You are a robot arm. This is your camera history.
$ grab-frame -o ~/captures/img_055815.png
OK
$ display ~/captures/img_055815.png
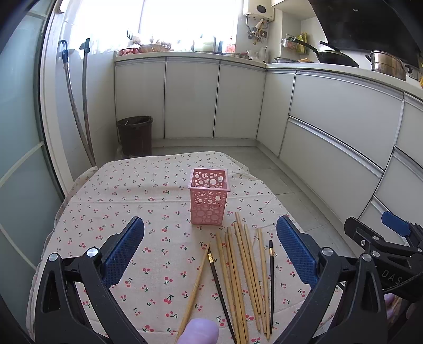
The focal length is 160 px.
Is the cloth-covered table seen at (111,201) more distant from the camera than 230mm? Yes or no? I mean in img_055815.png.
Yes

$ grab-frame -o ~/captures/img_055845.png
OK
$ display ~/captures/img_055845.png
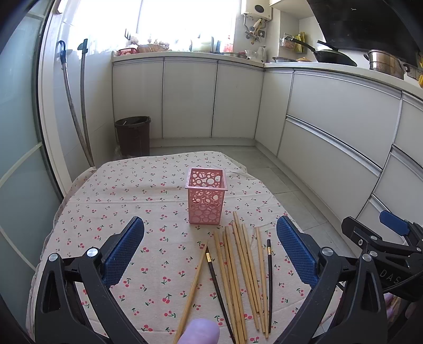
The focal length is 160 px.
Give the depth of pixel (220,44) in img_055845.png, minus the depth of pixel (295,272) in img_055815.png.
1120mm

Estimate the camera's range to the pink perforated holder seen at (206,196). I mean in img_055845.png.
About 310mm

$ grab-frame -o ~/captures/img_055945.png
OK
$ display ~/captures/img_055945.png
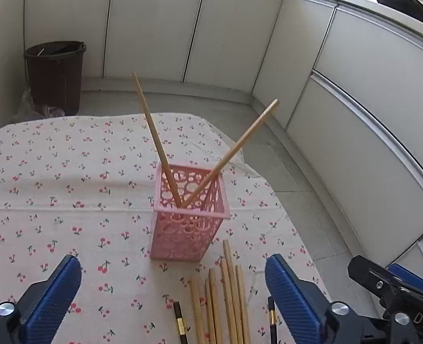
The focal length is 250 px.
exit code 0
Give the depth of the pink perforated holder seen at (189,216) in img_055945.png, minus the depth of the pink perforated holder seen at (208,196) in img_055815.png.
-62mm

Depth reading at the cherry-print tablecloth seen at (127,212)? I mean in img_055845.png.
About 352mm

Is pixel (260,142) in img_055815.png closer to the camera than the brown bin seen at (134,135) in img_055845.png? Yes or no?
No

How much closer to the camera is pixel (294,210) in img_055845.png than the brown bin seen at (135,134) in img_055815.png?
145mm

